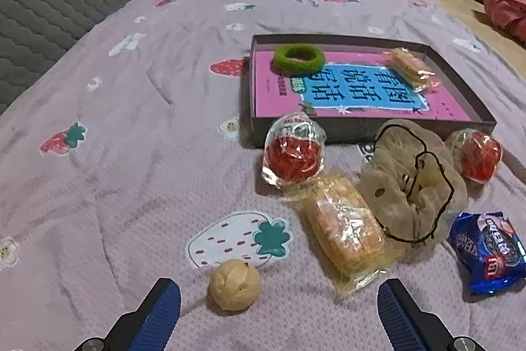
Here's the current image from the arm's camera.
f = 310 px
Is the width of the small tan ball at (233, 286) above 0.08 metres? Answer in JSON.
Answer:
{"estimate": false}
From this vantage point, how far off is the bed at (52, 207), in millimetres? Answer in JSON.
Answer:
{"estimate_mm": 242}
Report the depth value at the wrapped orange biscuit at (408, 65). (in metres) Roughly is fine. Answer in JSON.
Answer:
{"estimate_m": 0.40}
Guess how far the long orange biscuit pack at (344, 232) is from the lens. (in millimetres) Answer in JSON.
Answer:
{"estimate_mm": 214}
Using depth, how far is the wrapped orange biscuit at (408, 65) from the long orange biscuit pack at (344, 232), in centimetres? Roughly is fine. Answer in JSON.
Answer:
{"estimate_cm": 32}
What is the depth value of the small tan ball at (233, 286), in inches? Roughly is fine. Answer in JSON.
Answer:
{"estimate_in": 8}
